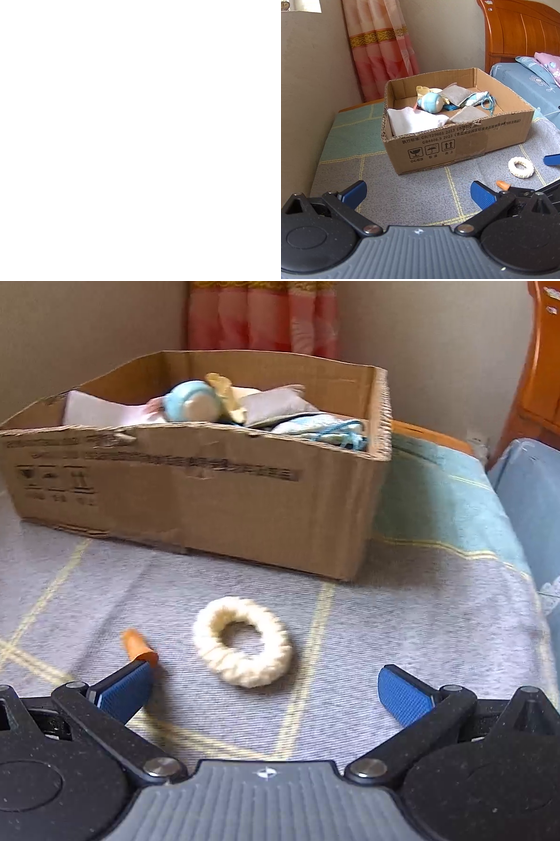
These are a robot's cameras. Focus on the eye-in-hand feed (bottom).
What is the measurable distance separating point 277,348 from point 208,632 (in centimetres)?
76.9

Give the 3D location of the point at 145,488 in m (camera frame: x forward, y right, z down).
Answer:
(0.174, -0.071, -0.039)

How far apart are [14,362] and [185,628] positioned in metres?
0.45

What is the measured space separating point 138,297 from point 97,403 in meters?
0.46

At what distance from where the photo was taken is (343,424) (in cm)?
26.5

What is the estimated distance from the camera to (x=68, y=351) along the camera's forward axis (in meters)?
0.40

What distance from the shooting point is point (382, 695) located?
5.45 inches

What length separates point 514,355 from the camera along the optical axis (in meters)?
0.82

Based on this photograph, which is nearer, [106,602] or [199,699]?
[199,699]

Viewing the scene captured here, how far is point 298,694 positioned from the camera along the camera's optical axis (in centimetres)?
14.8

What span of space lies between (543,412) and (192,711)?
1155 mm

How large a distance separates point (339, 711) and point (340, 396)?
318 millimetres

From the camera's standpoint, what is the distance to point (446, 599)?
18.7 cm

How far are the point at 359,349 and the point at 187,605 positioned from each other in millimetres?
1119

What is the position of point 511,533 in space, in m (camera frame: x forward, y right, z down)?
(0.250, 0.196, -0.027)

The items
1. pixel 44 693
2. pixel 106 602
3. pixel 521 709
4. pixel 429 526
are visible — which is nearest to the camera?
pixel 521 709

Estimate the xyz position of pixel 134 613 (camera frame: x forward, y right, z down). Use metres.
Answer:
(0.172, -0.076, 0.027)

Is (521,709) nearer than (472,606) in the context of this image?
Yes

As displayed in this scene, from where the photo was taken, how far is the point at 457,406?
1020 millimetres

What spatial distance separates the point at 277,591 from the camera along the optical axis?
189mm

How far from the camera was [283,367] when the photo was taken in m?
0.34

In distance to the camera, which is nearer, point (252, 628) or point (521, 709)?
point (521, 709)

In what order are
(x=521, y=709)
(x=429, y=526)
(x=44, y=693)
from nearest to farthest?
(x=521, y=709) < (x=44, y=693) < (x=429, y=526)
